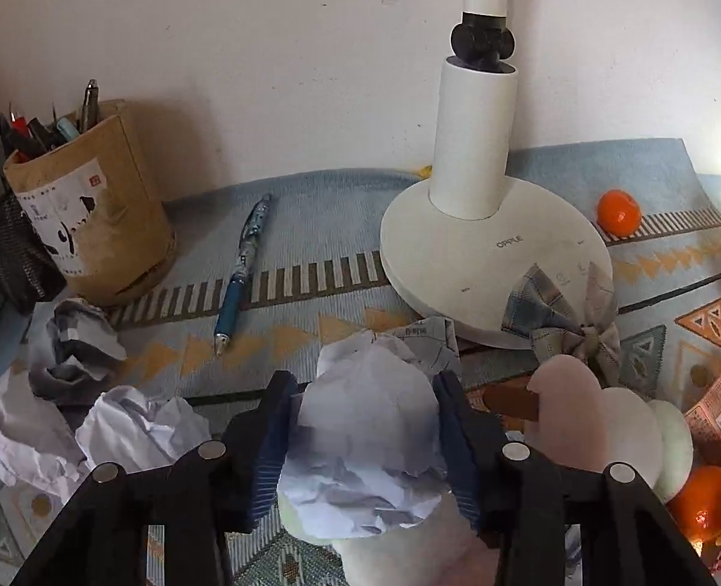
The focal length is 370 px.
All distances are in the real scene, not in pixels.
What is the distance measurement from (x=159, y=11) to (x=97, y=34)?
51 millimetres

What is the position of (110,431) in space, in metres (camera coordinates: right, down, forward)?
(-0.093, 0.052, 0.108)

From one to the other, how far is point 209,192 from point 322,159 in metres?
0.098

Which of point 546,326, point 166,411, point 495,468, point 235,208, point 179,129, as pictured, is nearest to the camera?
point 495,468

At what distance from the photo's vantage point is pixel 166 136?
236 millimetres

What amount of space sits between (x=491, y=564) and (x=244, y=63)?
0.305 metres

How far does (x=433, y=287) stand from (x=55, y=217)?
0.742 feet

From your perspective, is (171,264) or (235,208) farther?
(235,208)

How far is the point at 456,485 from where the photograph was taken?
0.083 meters

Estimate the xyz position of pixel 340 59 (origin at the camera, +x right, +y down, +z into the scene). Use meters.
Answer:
(-0.014, -0.163, 0.222)

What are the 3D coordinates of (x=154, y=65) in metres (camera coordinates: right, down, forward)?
(-0.145, -0.159, 0.194)

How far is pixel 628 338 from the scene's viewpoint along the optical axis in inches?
7.24

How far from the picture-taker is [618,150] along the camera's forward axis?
29.4 centimetres

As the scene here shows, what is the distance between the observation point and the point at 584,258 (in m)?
0.208

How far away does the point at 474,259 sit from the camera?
0.696 feet

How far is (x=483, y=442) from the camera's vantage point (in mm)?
82

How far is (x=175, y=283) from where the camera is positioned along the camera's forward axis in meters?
0.234

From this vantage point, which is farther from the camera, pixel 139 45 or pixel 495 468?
pixel 139 45

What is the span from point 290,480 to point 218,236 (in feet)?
0.689

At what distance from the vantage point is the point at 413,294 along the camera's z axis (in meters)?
0.197

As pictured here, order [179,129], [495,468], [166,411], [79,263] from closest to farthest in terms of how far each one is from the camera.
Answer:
1. [495,468]
2. [166,411]
3. [79,263]
4. [179,129]

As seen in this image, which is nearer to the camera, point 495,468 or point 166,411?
point 495,468

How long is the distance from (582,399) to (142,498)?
13.0cm
